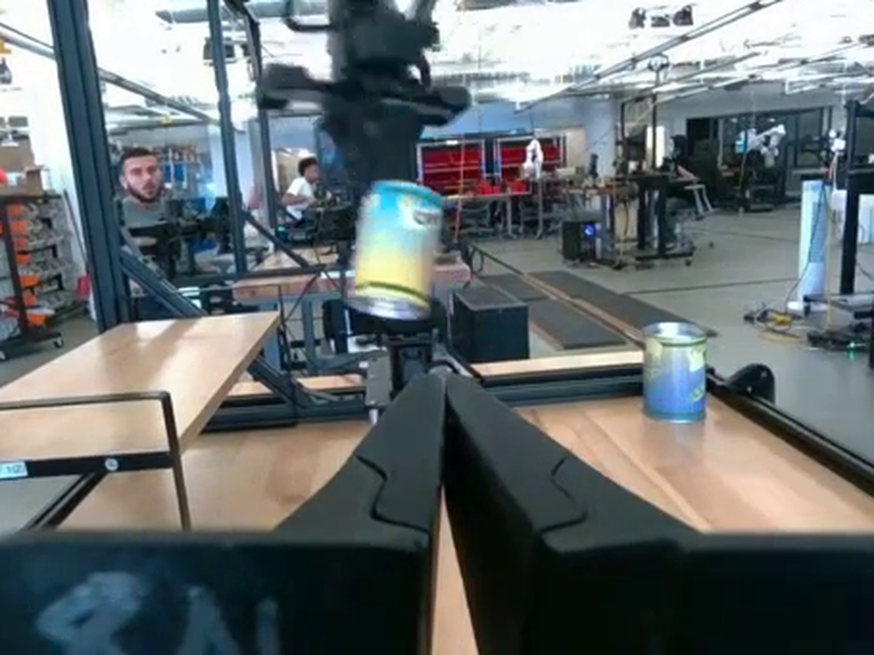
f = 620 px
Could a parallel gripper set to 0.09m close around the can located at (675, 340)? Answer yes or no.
yes

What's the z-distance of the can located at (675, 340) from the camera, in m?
0.678

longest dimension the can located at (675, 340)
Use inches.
4.3

